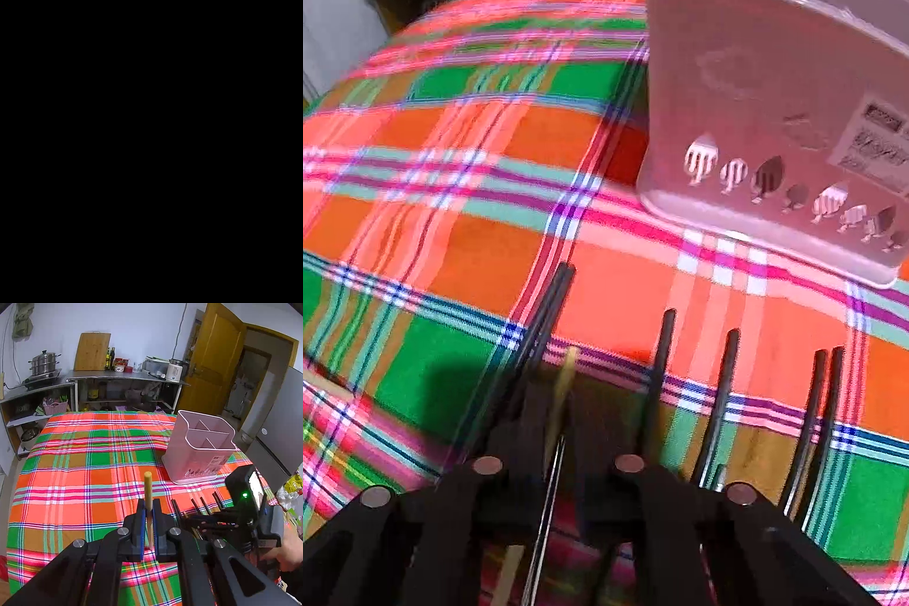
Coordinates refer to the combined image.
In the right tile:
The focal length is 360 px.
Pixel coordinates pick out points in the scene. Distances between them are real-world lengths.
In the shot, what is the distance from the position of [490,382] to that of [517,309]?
0.03 m

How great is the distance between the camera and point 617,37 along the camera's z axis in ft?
0.71

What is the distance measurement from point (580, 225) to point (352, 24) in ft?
4.48

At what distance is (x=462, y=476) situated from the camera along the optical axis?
6.9cm

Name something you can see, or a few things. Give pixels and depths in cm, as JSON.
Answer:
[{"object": "plaid-cloth counter", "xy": [438, 192], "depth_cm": 16.6}]

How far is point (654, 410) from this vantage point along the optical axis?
0.12 metres

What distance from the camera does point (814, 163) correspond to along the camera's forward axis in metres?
0.11

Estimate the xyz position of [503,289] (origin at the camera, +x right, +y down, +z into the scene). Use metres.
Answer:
(-0.042, -0.006, 0.144)

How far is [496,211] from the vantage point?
15.9 centimetres

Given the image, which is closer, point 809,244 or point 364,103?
point 809,244

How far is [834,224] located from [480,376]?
0.523ft

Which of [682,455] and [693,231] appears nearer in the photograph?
[682,455]

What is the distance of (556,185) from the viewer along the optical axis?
0.540 feet

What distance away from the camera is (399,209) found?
164 millimetres

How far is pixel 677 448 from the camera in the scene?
118 mm

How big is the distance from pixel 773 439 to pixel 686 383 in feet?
0.14

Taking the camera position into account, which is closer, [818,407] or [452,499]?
[452,499]

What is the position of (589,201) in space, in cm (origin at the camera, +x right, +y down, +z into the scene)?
(-0.7, -4.6, 16.0)
